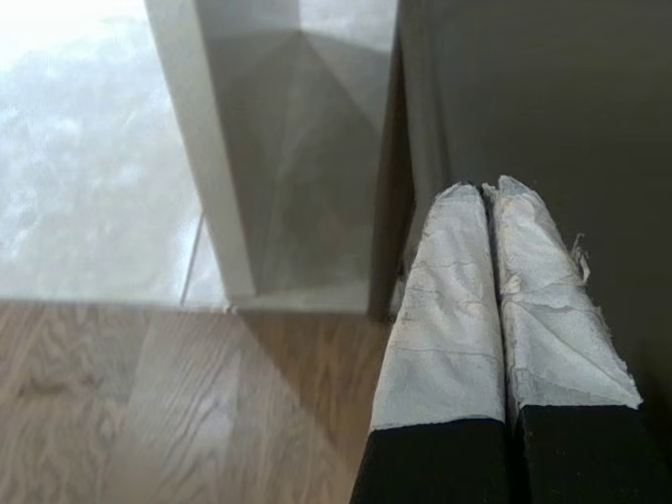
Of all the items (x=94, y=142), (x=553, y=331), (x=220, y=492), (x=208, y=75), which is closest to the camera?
(x=553, y=331)

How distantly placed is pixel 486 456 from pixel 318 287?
2.876ft

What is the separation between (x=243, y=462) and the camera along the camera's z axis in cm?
81.4

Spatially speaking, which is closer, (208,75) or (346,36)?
(208,75)

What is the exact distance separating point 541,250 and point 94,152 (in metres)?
1.085

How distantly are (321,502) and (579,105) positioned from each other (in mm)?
600

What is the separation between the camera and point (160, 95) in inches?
46.08

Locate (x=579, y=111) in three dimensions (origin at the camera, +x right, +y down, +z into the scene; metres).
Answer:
(0.143, -0.083, 0.355)

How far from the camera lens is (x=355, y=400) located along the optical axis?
0.856 metres

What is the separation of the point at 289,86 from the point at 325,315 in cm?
44.7

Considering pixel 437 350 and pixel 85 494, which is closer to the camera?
pixel 437 350

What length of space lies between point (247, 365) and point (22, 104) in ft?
2.073

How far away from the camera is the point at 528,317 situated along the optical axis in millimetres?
92

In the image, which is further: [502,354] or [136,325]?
[136,325]

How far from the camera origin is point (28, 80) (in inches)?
46.50

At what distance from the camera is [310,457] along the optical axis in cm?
81.5

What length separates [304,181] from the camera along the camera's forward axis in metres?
1.064

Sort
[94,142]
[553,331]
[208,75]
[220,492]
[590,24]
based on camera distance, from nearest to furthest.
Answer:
[553,331] → [590,24] → [208,75] → [220,492] → [94,142]

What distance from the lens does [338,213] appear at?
1.028 meters

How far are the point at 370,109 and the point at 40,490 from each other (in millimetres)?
769

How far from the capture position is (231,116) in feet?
2.275

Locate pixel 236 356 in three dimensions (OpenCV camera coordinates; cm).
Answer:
(-12.8, 14.0, 89.1)

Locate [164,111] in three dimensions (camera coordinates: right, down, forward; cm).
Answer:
(-29.0, -24.5, 114.8)
